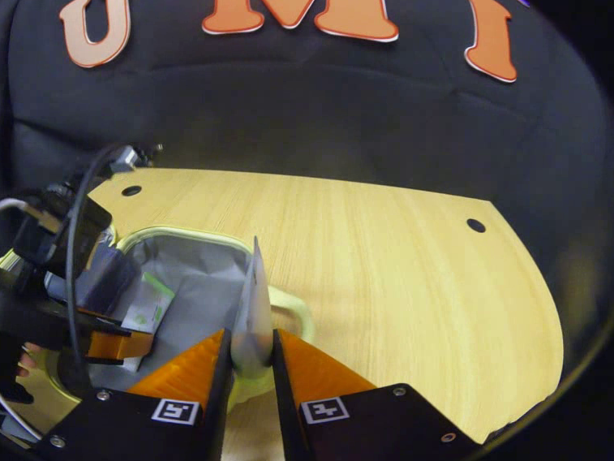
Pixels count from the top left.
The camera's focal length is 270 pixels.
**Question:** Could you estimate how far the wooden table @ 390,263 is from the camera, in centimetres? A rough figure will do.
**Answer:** 43 centimetres.

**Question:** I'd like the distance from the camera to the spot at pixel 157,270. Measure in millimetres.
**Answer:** 313 millimetres.

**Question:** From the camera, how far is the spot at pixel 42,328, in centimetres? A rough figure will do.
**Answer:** 9 centimetres.

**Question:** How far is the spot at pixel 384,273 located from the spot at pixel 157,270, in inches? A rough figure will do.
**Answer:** 13 inches.

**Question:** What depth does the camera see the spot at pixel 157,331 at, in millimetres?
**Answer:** 253 millimetres.

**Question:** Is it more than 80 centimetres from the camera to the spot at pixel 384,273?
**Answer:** No.

